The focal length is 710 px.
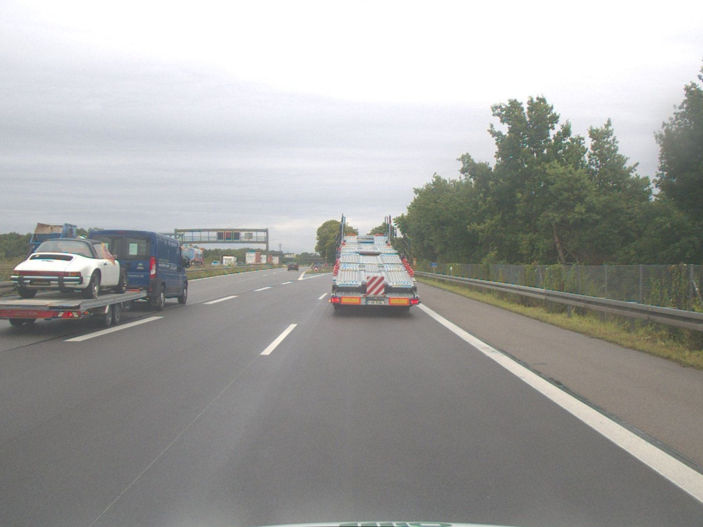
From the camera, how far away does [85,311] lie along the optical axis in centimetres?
1437

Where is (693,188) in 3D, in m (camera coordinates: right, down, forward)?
(15.32, -3.22, 31.64)

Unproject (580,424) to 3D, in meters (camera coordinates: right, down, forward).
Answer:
(2.18, 1.45, 6.73)

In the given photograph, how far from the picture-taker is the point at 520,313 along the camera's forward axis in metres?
21.8

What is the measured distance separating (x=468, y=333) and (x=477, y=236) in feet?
164

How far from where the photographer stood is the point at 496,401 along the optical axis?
787 centimetres

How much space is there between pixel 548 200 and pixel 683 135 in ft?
39.9

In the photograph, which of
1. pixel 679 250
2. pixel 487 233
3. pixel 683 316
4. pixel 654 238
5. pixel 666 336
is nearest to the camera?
pixel 683 316

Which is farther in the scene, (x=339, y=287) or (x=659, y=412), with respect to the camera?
(x=339, y=287)

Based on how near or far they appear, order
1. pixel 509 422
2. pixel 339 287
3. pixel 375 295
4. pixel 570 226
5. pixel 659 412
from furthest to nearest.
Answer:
pixel 570 226 → pixel 339 287 → pixel 375 295 → pixel 659 412 → pixel 509 422

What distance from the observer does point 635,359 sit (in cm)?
1163

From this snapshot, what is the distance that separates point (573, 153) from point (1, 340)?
34.5 m

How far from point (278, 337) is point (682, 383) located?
7.51 metres

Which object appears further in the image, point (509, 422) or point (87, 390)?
point (87, 390)

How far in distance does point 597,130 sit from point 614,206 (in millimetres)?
4977

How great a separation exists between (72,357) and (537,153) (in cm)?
3834

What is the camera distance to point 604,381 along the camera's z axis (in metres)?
9.31

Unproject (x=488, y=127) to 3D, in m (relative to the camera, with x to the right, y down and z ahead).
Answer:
(8.60, -8.12, 44.37)

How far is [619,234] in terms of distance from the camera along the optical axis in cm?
3837

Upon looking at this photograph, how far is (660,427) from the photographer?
6698 millimetres

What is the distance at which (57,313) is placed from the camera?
497 inches

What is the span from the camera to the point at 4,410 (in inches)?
280
